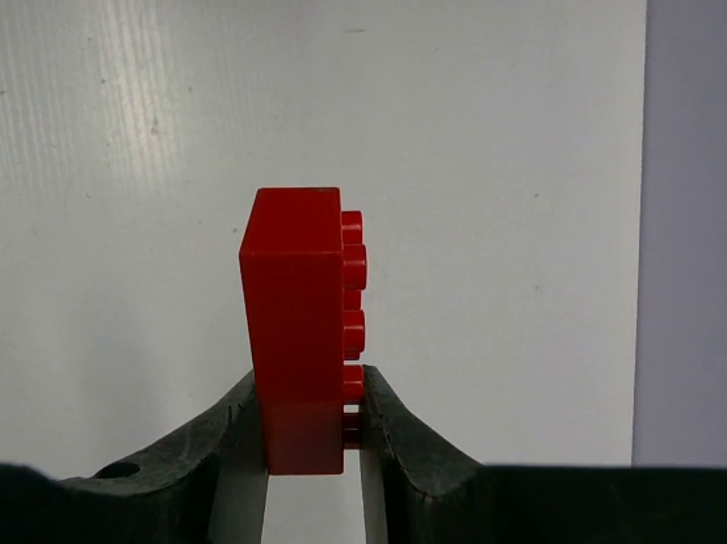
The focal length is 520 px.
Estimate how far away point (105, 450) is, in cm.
31.3
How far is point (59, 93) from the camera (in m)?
0.278
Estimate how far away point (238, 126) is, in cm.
32.3
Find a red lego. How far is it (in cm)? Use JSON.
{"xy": [302, 254], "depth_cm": 9.4}
